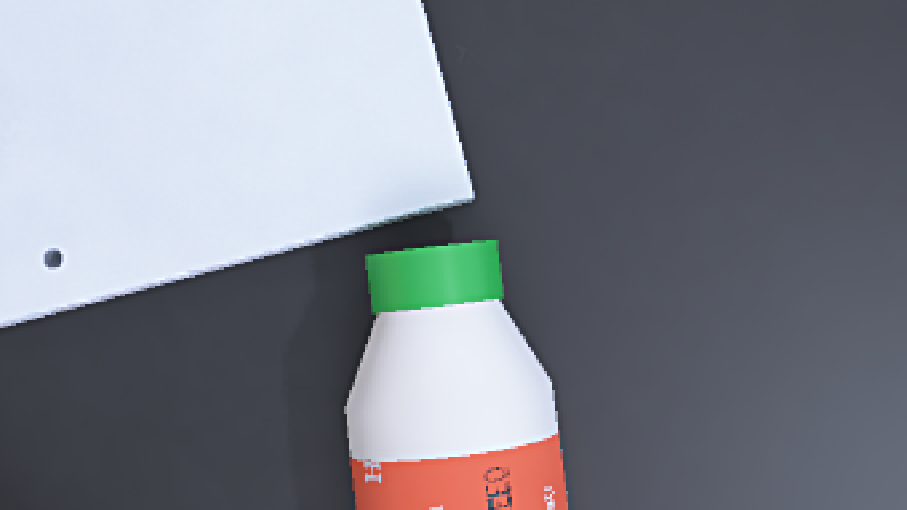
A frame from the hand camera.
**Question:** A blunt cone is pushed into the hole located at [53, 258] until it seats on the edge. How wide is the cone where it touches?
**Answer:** approx. 0.5 centimetres

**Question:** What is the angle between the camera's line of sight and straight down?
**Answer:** approx. 1°

